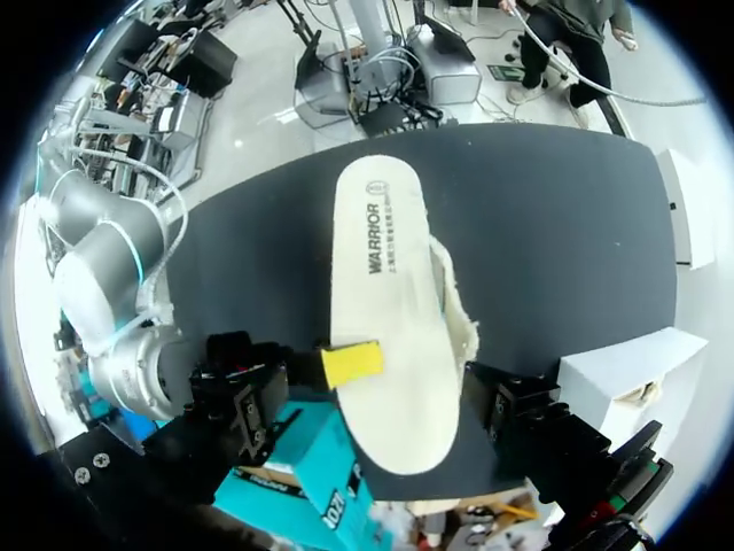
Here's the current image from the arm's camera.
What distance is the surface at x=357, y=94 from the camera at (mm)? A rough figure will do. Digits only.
812
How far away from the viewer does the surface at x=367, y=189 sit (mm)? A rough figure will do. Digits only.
172
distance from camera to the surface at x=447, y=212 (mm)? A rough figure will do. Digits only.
303
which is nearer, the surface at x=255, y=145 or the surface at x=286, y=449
surface at x=286, y=449
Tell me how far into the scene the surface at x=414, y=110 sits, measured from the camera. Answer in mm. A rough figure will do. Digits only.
878
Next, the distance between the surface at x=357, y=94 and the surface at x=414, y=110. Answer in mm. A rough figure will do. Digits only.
265
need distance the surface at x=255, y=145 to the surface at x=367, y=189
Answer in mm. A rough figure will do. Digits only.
1443
